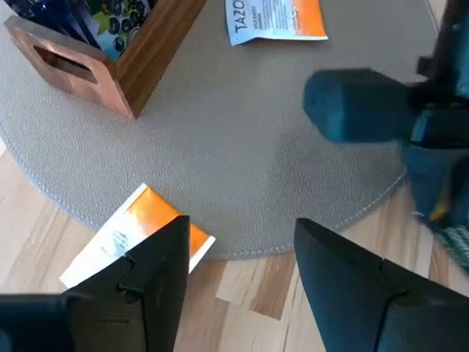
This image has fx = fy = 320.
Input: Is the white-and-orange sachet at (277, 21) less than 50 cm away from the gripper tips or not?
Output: yes
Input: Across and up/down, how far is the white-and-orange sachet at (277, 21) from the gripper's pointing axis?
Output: right: 3.7 cm; up: 9.0 cm
